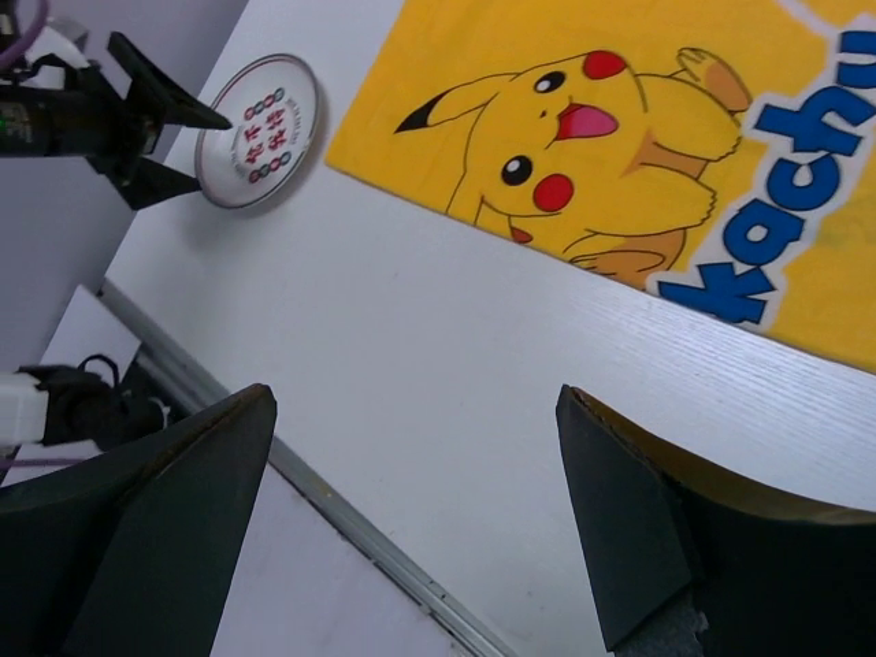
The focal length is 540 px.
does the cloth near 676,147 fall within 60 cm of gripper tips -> yes
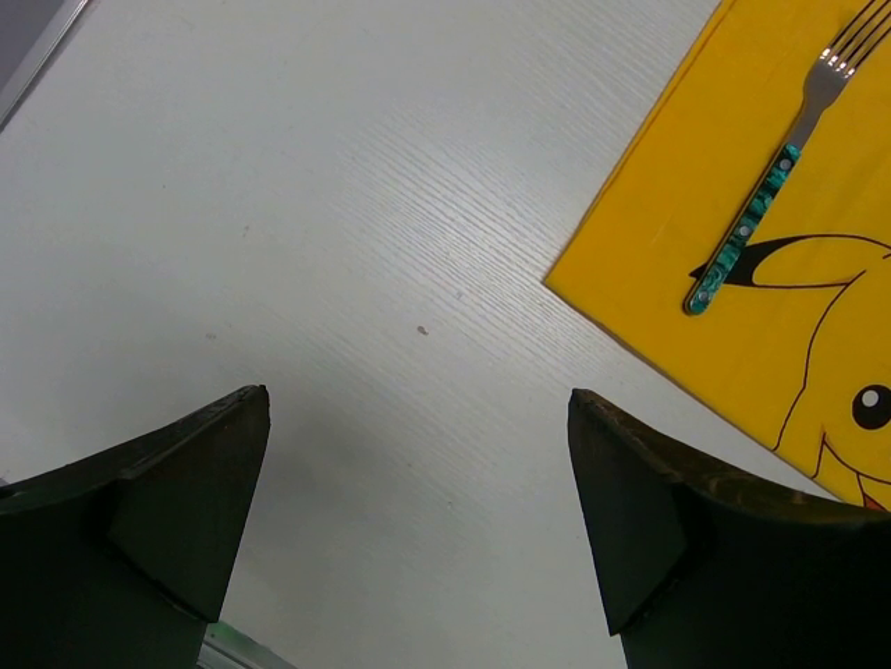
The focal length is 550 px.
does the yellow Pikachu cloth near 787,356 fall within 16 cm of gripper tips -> no
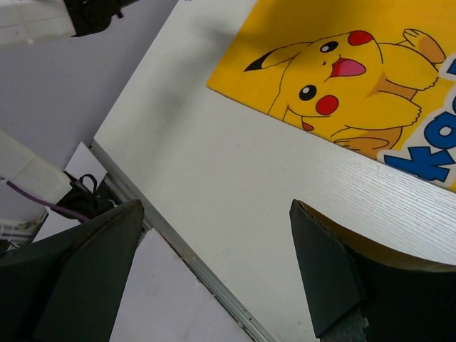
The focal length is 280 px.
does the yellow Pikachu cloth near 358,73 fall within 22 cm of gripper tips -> no
